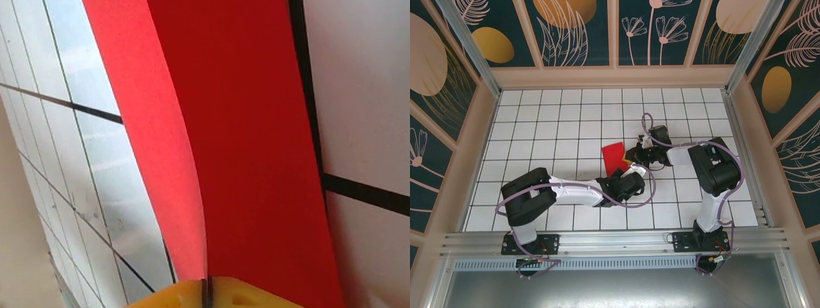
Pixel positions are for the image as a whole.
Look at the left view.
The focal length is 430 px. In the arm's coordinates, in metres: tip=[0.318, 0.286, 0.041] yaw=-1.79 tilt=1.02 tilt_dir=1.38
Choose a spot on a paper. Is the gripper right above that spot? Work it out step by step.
Paper: pixel (221, 96)
Where the gripper would land: (255, 278)
Error right in the image ≈ -0.020 m
Error up in the image ≈ 0.038 m
Image right, in the arm's axes = (cos(yaw), sin(yaw)) = (cos(-1.79), sin(-1.79)) = (-0.217, -0.976)
Image up, in the arm's axes = (-sin(yaw), cos(yaw)) = (0.976, -0.217)
Move = error right · image right + error up · image up = -0.020 · (-0.217, -0.976) + 0.038 · (0.976, -0.217) = (0.041, 0.011) m
New position = tip + move = (0.318, 0.286) + (0.041, 0.011) = (0.359, 0.297) m
Distance to move = √(0.041² + 0.011²) = 0.042 m
Lined up (within 0.02 m)? 0.042 ≥ 0.02, so no
